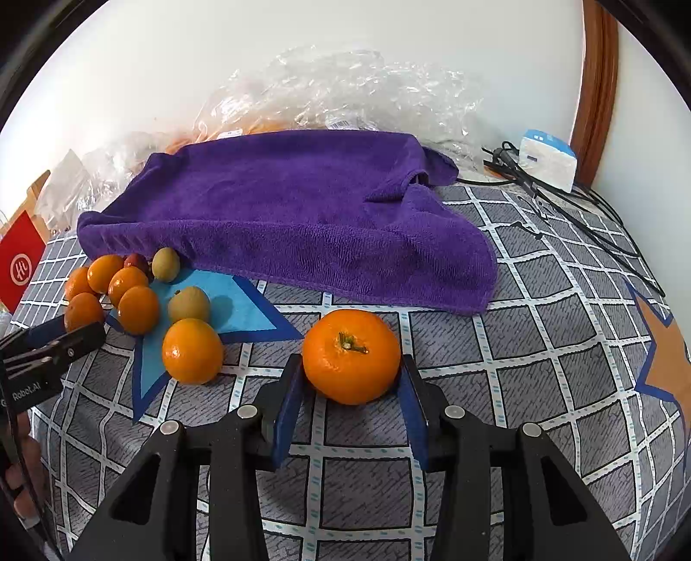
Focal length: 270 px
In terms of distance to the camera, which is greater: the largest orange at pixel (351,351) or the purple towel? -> The purple towel.
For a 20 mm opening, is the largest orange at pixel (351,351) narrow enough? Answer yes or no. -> No.
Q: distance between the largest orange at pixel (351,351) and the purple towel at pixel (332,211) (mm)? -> 137 mm.
